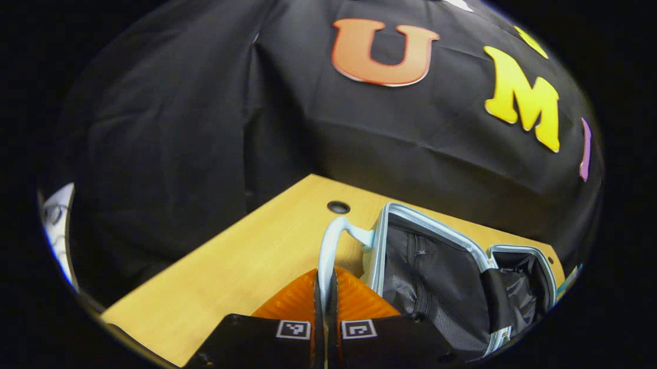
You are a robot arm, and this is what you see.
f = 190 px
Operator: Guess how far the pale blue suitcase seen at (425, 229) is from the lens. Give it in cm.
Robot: 23.0
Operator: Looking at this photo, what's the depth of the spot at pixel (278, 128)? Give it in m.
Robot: 0.522
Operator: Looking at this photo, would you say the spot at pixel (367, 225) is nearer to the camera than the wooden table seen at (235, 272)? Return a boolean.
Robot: false
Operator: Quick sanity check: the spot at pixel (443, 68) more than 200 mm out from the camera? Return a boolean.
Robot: true
